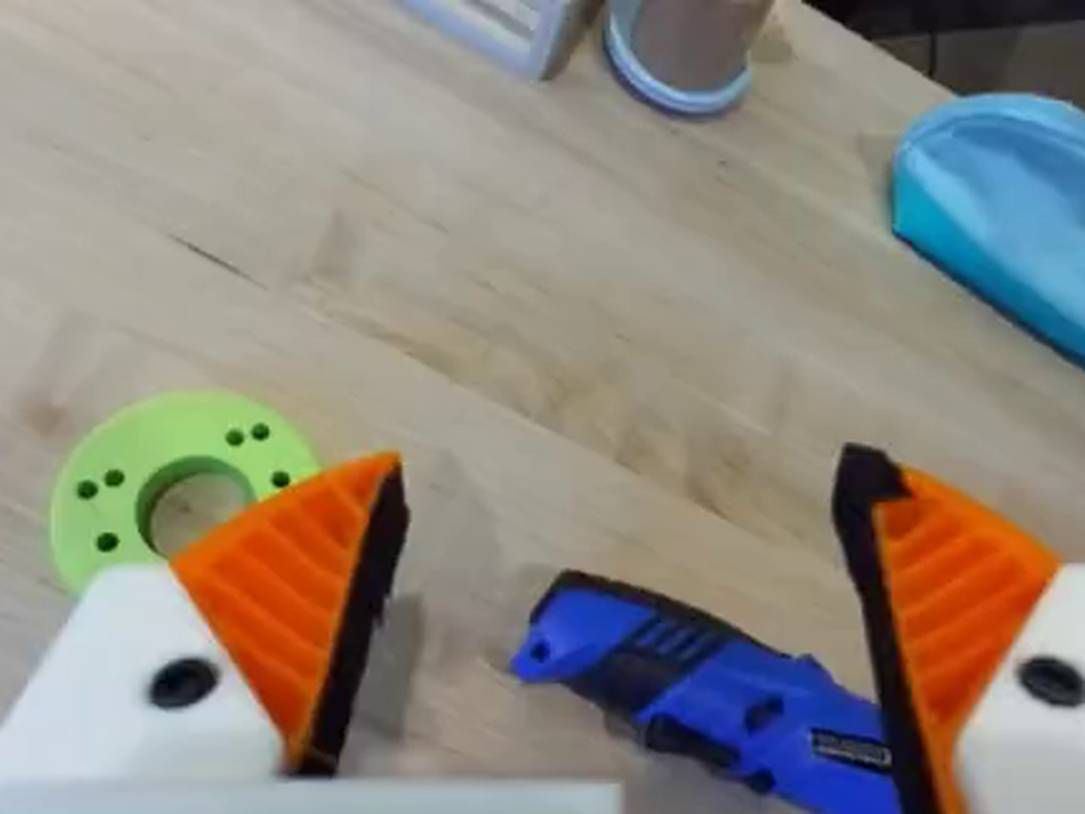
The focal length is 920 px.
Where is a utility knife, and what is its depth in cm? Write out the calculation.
Position in the image: (732, 704)
Endpoints: (706, 764), (757, 641)
Apparent size = √((757 − 706)² + (764 − 641)²) = 133 px
Physical size ≈ 4.7 cm
Distance from the camera = focal length × physical size ÷ apparent size = 920 × 4.7 ÷ 133 = 32.5 cm
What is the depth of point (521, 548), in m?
0.361
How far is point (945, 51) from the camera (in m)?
1.822
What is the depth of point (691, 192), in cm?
45.1
